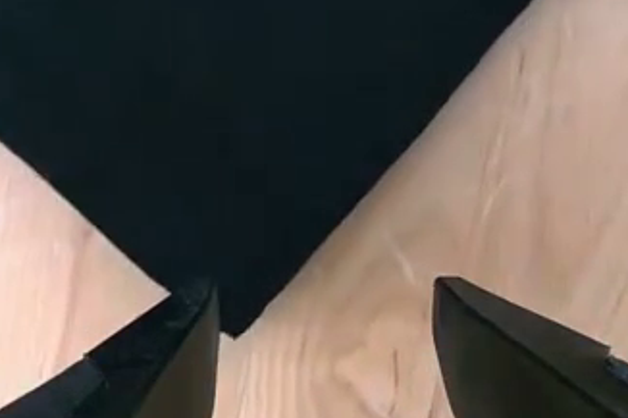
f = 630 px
Centering the claw on the cloth located at (207,22) means moving it 2.6 cm left and 4.6 cm up.
Along the tool axis, the cloth located at (207,22) sits beyond the tool tip by 7.1 cm.
